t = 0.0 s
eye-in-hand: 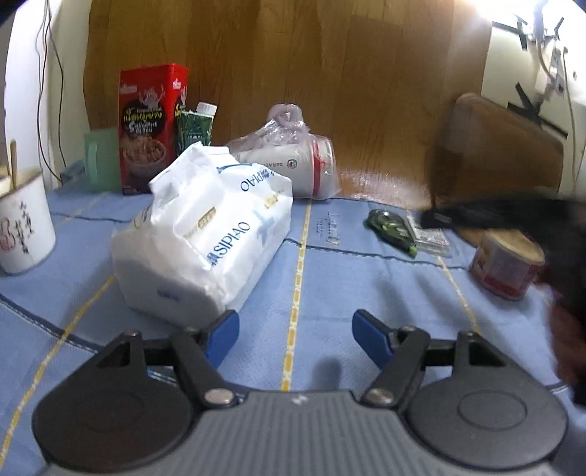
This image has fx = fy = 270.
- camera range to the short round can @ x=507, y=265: 22 cm
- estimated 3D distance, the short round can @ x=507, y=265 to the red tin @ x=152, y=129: 45 cm
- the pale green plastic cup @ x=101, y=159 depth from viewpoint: 31 cm
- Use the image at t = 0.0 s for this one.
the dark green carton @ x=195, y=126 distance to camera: 31 cm
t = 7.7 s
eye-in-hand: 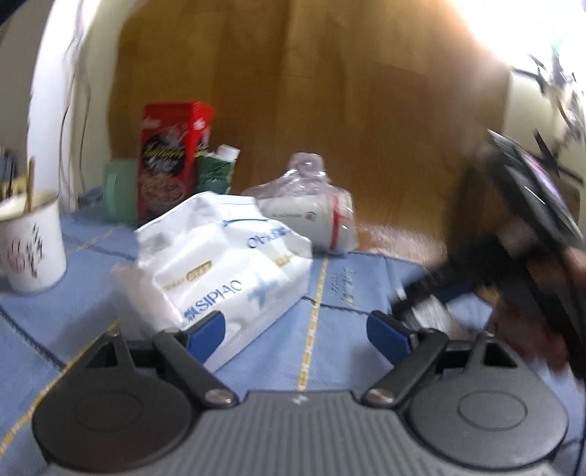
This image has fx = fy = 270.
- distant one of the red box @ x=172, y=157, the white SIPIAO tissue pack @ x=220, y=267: the red box
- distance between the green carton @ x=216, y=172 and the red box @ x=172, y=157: 7 cm
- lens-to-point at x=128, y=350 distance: 8 cm
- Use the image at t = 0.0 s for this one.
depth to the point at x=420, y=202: 43 cm
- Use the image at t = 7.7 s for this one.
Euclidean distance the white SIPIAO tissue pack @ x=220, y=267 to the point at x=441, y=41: 49 cm
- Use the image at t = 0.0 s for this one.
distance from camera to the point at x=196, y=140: 32 cm
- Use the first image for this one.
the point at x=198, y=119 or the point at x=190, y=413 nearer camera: the point at x=190, y=413
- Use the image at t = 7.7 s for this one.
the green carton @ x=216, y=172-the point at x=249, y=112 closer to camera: the green carton @ x=216, y=172
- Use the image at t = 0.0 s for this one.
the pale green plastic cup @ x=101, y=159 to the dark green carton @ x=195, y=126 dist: 16 cm
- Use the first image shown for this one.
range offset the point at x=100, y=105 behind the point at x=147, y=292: 22 cm
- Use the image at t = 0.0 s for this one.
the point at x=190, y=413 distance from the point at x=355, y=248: 24 cm
